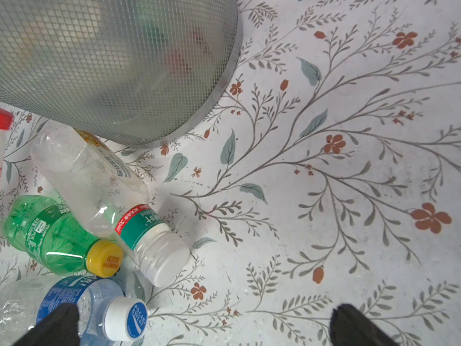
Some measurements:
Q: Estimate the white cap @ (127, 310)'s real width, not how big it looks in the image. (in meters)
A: 0.035 m
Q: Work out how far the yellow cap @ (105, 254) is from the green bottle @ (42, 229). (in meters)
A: 0.073 m
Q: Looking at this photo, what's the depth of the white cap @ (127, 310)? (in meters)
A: 0.216 m
